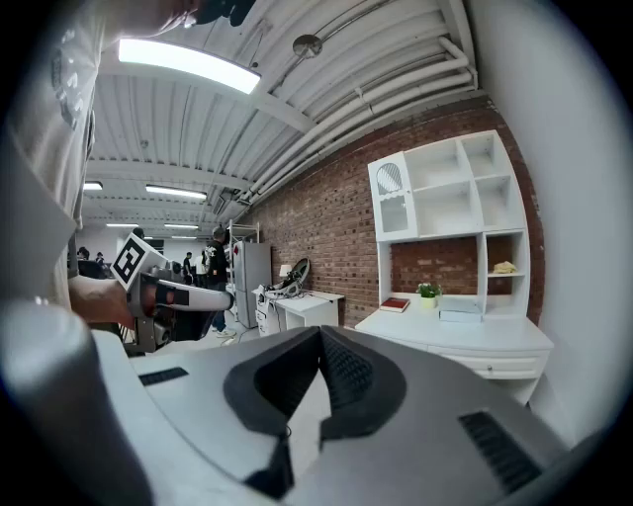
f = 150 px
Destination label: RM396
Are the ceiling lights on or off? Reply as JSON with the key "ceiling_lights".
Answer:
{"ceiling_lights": "on"}
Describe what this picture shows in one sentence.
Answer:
A fisheye view past a gripper shows a large indoor workspace with a white desk and hutch against a brick wall, and people in the background.
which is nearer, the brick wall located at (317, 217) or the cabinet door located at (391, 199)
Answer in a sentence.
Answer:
Of the brick wall located at (317, 217) and the cabinet door located at (391, 199), the camera is closer to the cabinet door.
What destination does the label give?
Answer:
The label gives RM396 as the destination.
